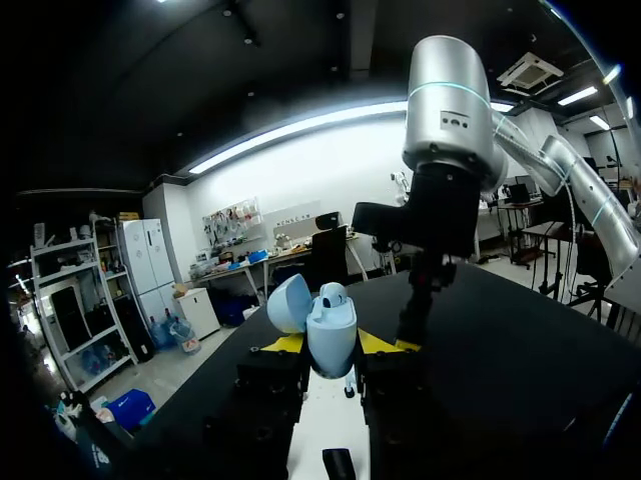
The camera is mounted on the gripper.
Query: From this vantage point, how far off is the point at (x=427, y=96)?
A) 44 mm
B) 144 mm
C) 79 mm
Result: B) 144 mm
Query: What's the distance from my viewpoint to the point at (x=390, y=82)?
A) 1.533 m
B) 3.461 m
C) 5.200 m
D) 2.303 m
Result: D) 2.303 m
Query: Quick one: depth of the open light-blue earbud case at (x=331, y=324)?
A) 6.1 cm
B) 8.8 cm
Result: B) 8.8 cm
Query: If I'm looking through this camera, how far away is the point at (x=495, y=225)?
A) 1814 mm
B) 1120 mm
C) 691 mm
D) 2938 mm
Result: D) 2938 mm
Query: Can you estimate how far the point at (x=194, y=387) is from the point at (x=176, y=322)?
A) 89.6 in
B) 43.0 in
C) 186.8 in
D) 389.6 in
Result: A) 89.6 in
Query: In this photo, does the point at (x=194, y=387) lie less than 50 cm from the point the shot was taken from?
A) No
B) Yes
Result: B) Yes
